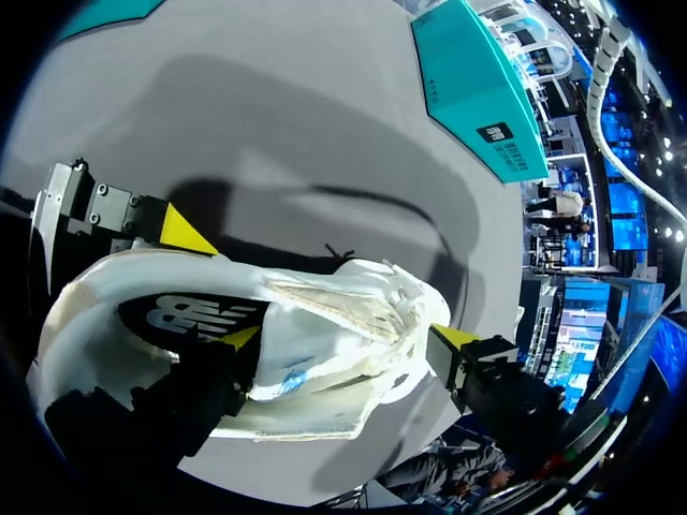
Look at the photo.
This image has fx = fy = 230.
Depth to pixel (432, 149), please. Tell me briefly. It's about 284 millimetres away.
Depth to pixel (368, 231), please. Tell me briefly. It's about 216 millimetres away.
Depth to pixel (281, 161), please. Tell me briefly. It's about 167 millimetres away.
